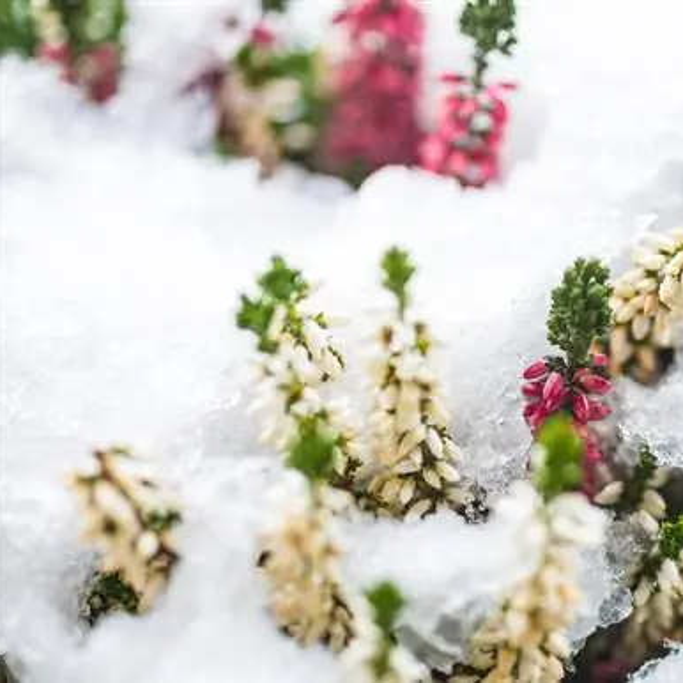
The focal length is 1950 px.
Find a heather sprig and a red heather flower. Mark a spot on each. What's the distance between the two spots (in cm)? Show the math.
Heather sprig: pixel (411, 411), depth ≈ 34.5 cm
Red heather flower: pixel (572, 402), depth ≈ 36.1 cm
Difference in the image plane ≈ 3.0 cm
Depth difference = 36.1 - 34.5 = 1.6 cm
Distance = √(difference in the image plane² + depth difference²) = √(3.0² + 1.6²) = 3.4 cm
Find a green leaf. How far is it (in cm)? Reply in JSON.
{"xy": [579, 310], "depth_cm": 34.6}
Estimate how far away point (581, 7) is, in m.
0.472
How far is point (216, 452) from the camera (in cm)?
36.9
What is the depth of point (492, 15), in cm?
39.4
